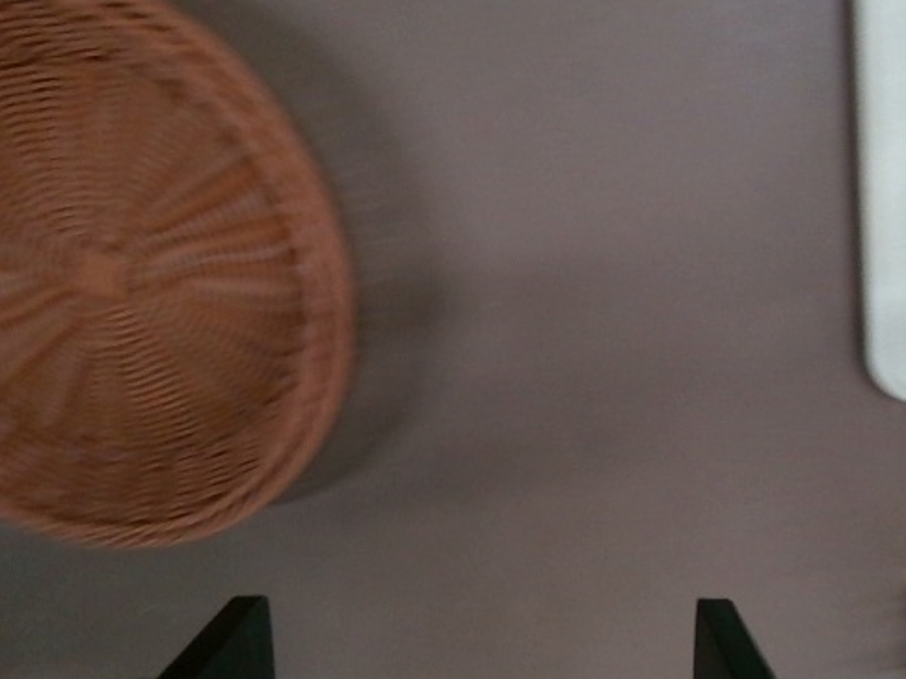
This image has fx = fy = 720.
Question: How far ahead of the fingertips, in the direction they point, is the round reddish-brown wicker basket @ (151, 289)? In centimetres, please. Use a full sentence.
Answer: The gripper's remaining advance to be level with the round reddish-brown wicker basket @ (151, 289) is 24.6 centimetres.

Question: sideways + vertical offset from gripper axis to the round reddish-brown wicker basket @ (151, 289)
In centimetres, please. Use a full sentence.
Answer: Aligning the claw with the round reddish-brown wicker basket @ (151, 289) in the gripper frame takes 20.1 centimetres to the left and 6.2 centimetres up.

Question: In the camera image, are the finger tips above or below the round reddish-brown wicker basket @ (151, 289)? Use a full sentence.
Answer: The finger tips appear below the round reddish-brown wicker basket @ (151, 289) in the camera image.

